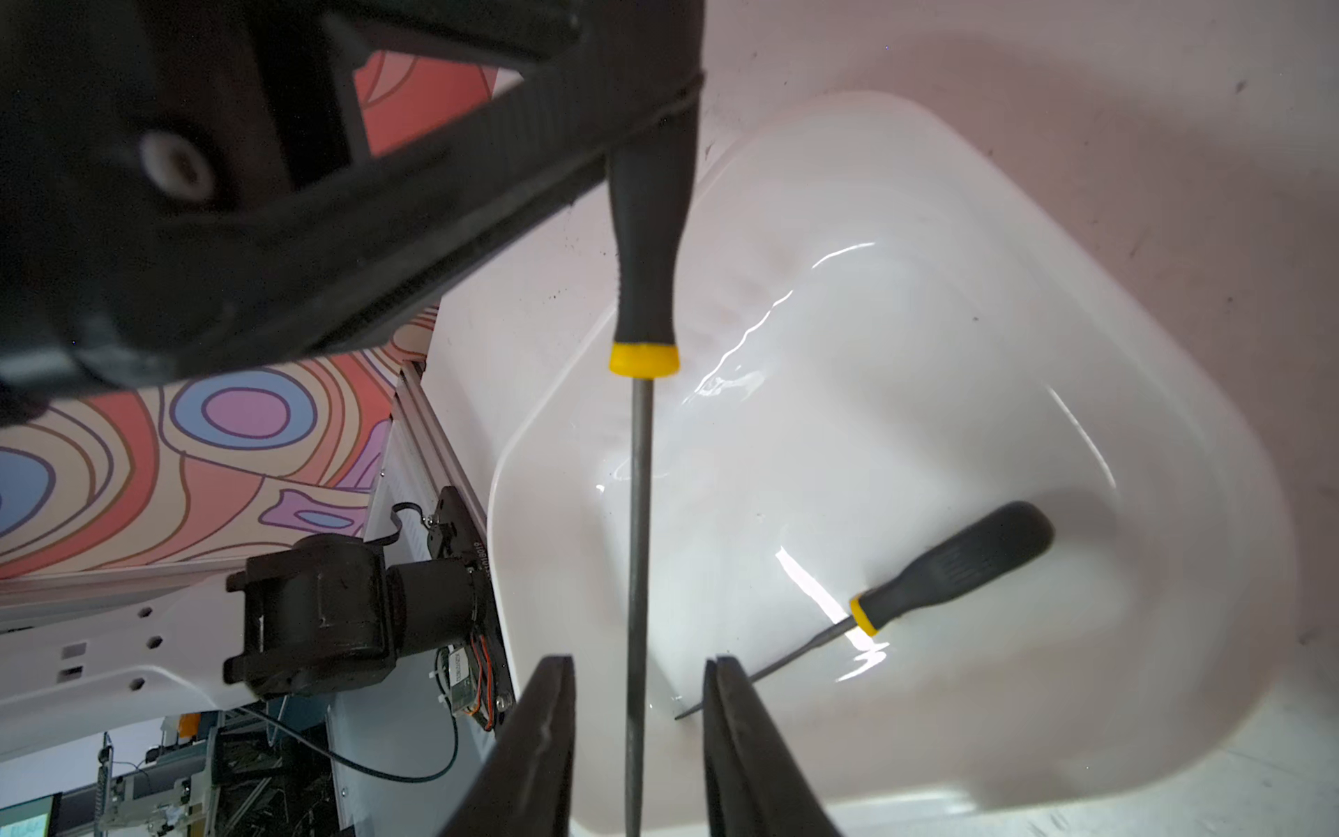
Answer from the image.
The longest side of the black-and-yellow handle at pixel (1011,536) is approximately 66 mm.
Relative to the camera, the black-and-yellow handle at pixel (1011,536) sits at a depth of 131 mm.
